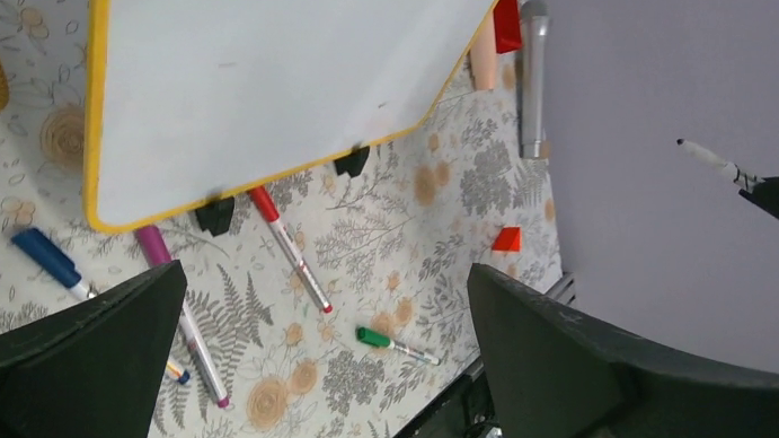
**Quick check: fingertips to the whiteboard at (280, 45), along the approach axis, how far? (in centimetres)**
15.8 cm ahead.

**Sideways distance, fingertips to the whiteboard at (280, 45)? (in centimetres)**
2.5 cm left to line up with the whiteboard at (280, 45).

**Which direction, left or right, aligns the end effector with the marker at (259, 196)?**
Going by the photo, left.

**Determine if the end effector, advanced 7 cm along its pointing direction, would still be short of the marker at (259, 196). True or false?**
true

